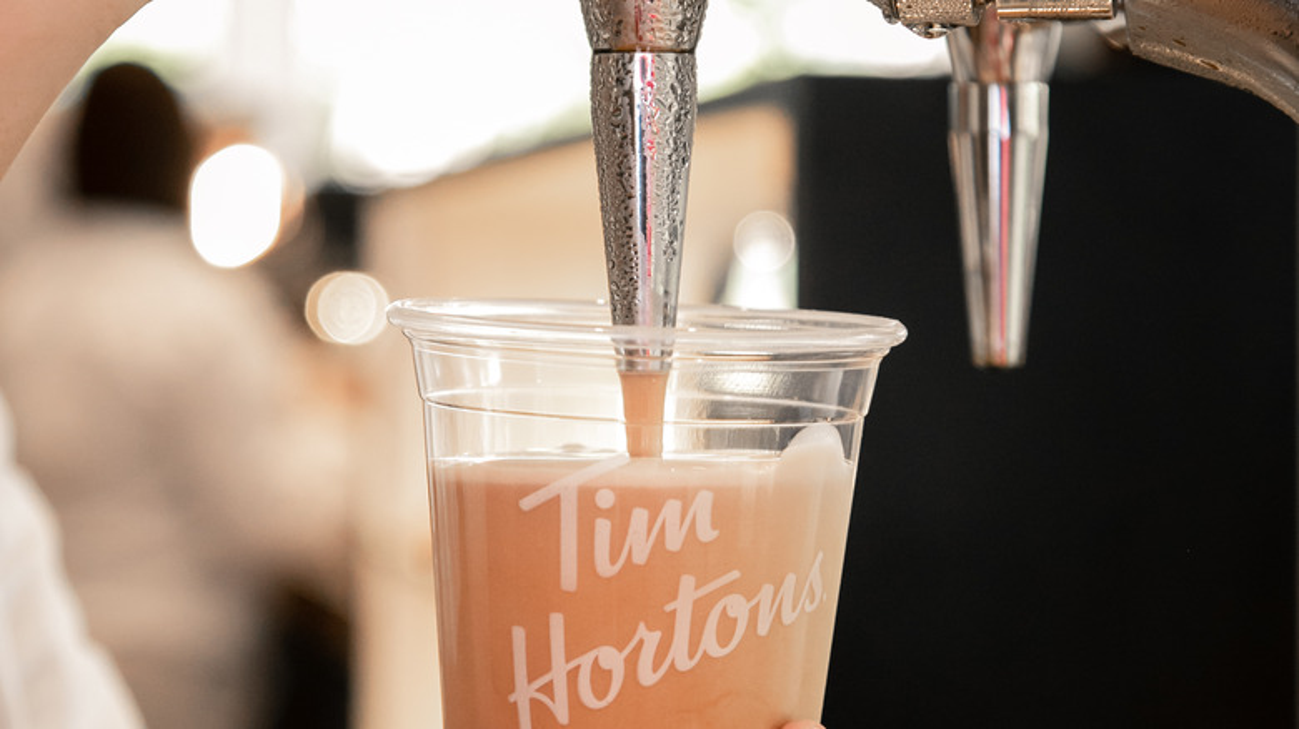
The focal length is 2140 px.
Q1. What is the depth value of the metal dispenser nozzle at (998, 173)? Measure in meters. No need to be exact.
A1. roughly 0.44 m

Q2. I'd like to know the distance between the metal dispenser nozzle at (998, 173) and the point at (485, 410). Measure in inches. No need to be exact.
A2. roughly 5 in

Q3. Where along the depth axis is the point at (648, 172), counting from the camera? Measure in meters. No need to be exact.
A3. roughly 0.41 m

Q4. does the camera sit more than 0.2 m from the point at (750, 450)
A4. yes

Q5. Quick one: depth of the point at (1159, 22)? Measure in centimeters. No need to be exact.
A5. roughly 41 cm

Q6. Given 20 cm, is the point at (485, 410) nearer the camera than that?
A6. no

